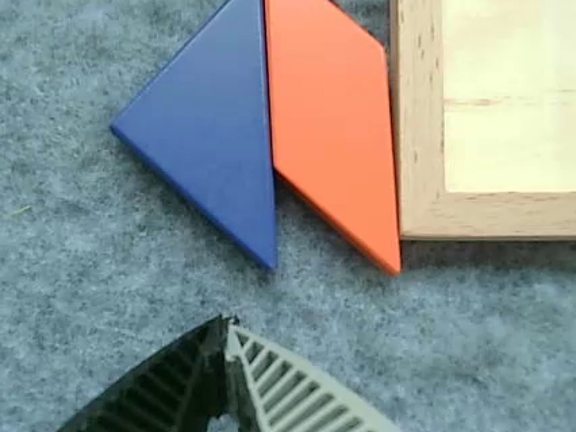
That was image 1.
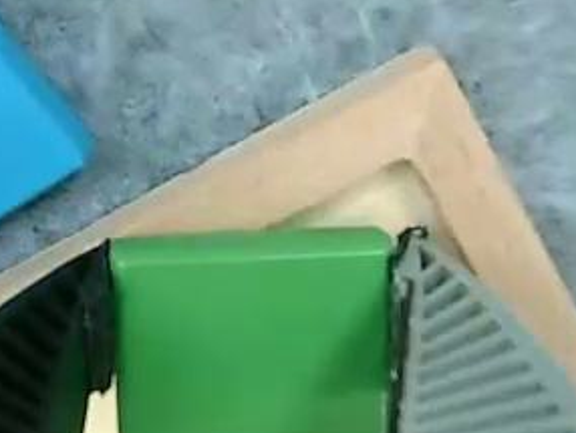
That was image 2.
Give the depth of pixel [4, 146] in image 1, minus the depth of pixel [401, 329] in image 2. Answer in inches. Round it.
1 inch
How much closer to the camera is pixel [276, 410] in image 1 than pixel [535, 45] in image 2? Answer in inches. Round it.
1 inch
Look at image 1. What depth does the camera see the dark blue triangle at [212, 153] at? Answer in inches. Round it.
5 inches
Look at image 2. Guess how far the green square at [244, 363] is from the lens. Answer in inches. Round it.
5 inches
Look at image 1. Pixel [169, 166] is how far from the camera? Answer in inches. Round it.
5 inches
